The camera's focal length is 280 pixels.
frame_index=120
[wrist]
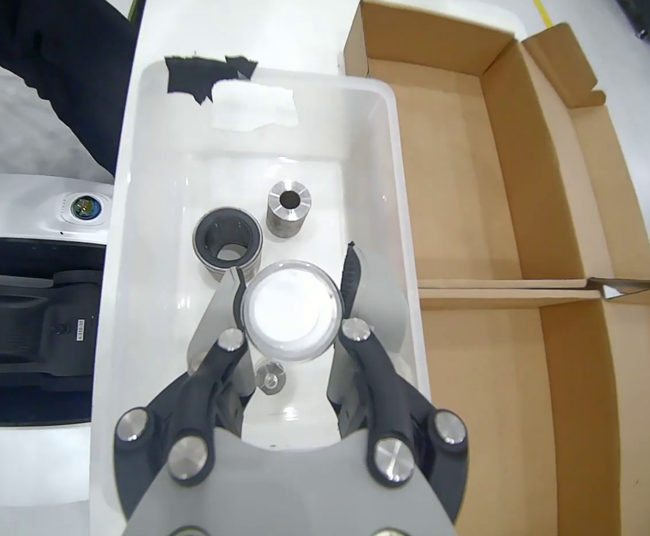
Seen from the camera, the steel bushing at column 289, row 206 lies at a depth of 24 cm.
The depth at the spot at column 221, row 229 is 22 cm.
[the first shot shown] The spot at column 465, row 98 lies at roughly 37 cm from the camera.
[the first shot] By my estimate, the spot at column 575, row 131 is 44 cm from the camera.
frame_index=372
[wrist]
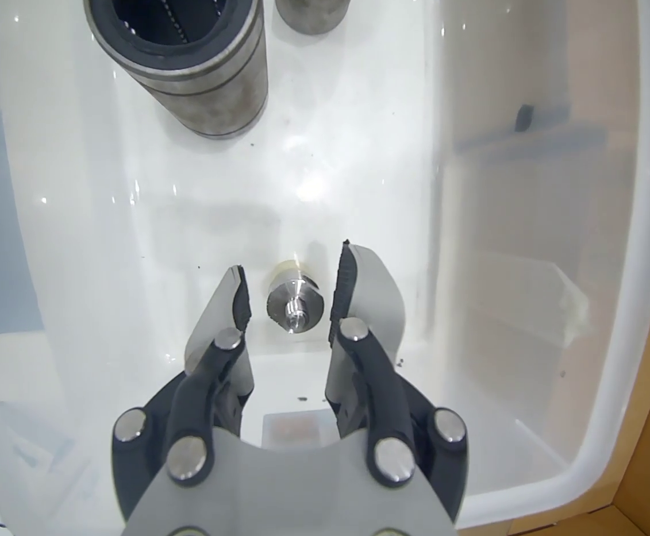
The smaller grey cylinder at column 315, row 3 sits 11 cm from the camera.
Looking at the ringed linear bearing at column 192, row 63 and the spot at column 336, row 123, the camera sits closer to the ringed linear bearing at column 192, row 63.
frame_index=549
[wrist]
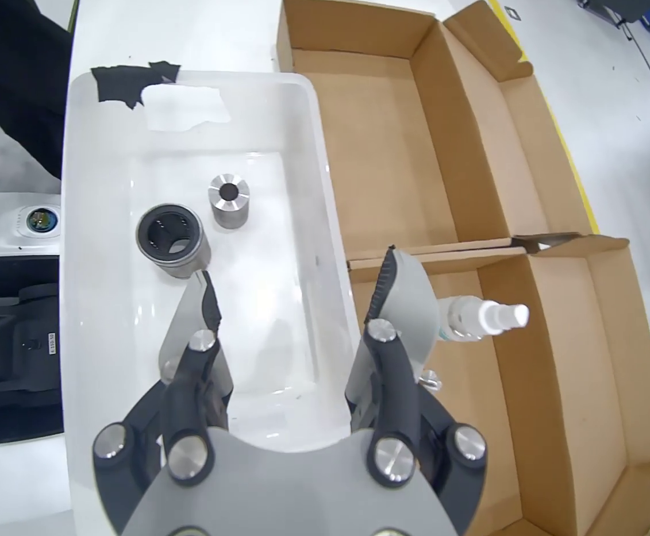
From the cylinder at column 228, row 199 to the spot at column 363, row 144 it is 20 cm.
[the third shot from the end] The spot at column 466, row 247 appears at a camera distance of 32 cm.
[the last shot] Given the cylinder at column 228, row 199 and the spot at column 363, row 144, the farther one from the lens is the spot at column 363, row 144.
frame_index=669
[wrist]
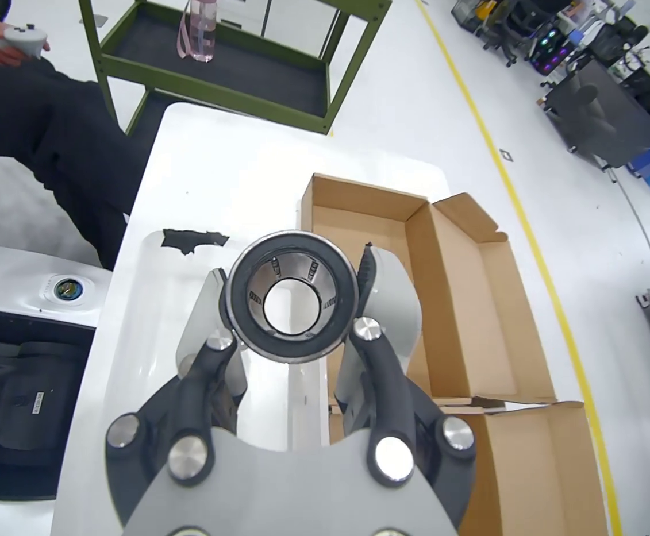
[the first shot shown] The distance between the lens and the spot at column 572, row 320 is 30 cm.
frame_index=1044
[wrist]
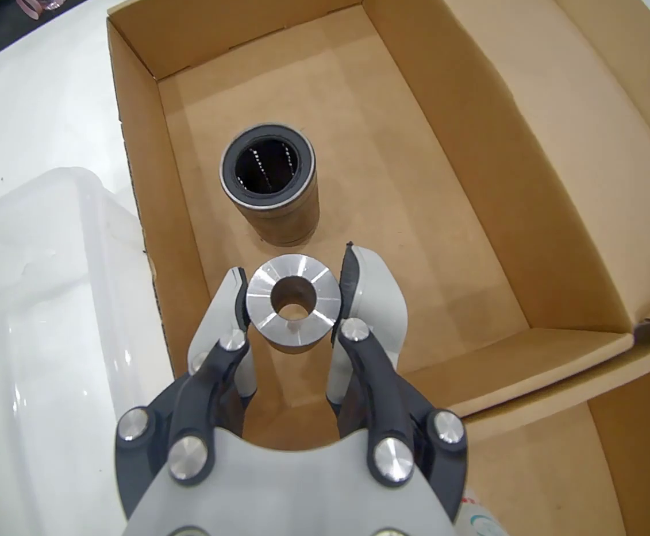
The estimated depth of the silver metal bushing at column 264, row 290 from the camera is 11 cm.
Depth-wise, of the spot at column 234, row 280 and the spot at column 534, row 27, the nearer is the spot at column 234, row 280.
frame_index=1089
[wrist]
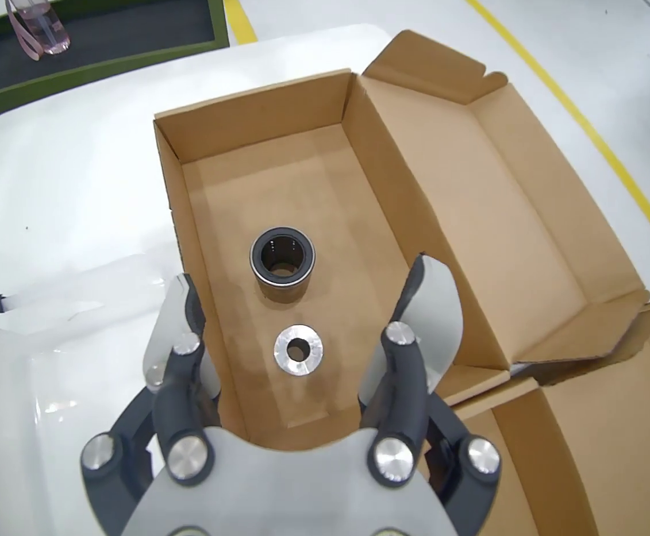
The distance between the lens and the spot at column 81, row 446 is 21 cm.
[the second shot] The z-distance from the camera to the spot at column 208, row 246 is 15 cm.
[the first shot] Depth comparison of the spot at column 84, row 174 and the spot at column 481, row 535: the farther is the spot at column 84, row 174.
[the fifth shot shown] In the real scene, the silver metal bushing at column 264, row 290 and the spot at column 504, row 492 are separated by 20 cm, point to point.
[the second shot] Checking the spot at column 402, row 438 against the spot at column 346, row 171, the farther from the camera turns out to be the spot at column 346, row 171.
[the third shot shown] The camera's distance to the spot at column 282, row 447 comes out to 26 cm.
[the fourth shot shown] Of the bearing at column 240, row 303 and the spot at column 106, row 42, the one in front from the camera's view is the bearing at column 240, row 303.
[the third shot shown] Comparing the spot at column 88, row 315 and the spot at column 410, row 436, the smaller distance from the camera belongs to the spot at column 410, row 436.
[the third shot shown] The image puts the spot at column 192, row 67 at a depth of 32 cm.
